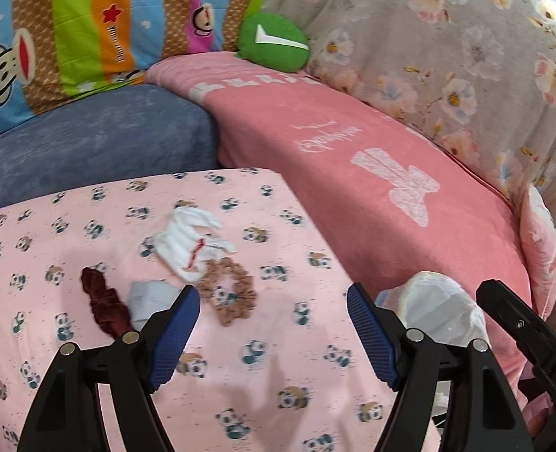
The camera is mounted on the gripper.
Prompt: How much farther from the viewer is the surface at (427, 123) than the surface at (359, 399) (centimeters)? Roughly is fine. Leave out the unit.
Response: 59

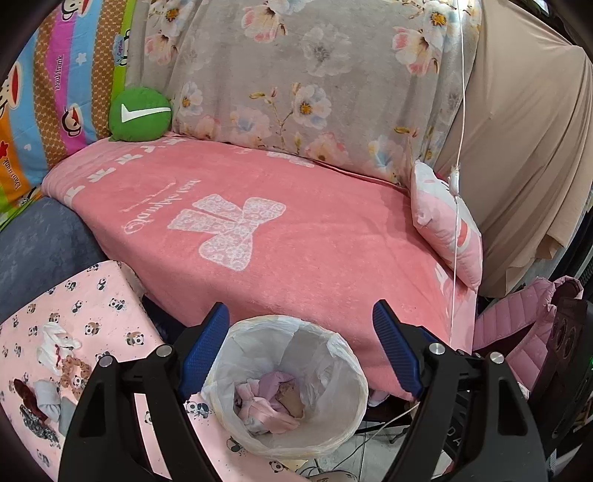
Prompt: How much farther from the viewer is the surface at (472, 316) than the surface at (148, 340) (centimeters)? Roughly is fine. Leave out the unit.
Response: 37

